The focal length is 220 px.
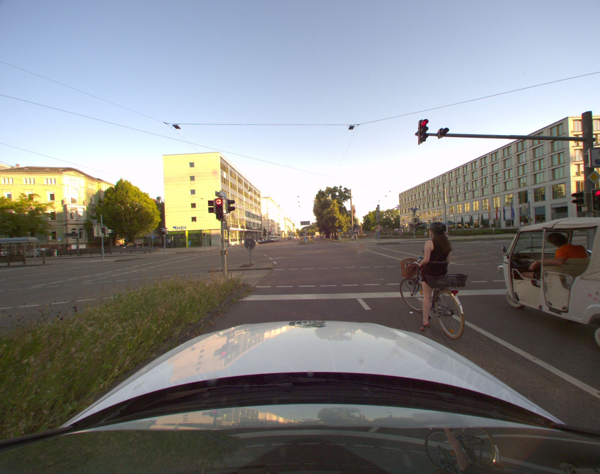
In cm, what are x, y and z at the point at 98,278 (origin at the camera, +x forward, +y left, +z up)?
(1193, 1091, -222)

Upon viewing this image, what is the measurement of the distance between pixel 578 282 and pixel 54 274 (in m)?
23.0

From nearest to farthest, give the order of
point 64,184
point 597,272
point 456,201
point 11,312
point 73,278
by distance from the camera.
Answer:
point 597,272 < point 11,312 < point 73,278 < point 64,184 < point 456,201

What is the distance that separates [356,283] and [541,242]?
4.47 meters

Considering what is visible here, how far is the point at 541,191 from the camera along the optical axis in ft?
166

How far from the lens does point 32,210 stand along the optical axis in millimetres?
44196

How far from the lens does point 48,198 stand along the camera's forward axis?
4485 cm

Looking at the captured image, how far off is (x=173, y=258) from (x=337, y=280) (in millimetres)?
18455

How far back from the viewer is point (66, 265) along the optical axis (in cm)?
1958

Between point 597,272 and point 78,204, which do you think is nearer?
point 597,272

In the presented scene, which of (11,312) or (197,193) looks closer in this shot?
(11,312)

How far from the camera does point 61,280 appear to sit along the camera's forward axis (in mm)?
11881

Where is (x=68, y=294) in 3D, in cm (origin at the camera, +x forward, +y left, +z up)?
(806, 846, -207)

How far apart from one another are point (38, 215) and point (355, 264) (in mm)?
58929

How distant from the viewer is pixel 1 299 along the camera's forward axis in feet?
26.2

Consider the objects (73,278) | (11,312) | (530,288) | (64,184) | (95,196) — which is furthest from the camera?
(95,196)

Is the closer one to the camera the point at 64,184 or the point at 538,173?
the point at 64,184

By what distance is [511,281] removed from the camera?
13.7ft

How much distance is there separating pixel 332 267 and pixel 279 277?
3509 millimetres

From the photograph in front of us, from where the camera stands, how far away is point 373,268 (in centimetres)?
1071

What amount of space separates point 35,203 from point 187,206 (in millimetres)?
24964

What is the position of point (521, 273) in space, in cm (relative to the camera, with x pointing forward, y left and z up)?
(425, -410, -71)

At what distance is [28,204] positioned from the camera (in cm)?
3968
